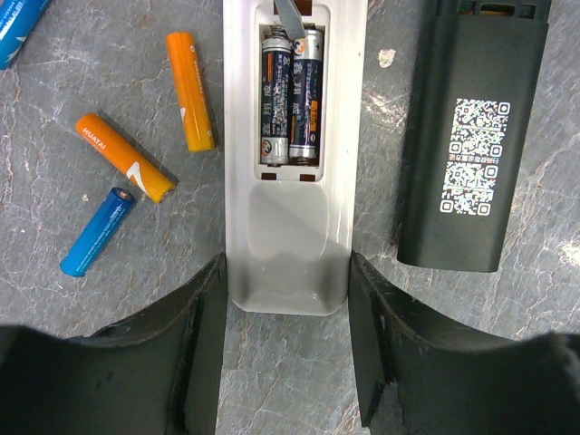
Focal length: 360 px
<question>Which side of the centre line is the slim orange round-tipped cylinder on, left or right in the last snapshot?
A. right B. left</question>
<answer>B</answer>
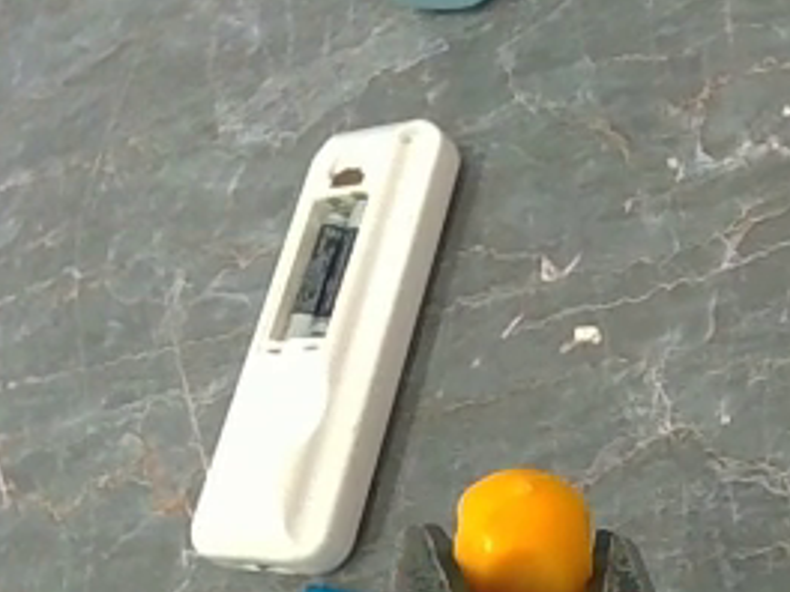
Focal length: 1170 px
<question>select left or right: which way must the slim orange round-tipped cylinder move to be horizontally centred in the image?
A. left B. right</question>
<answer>A</answer>
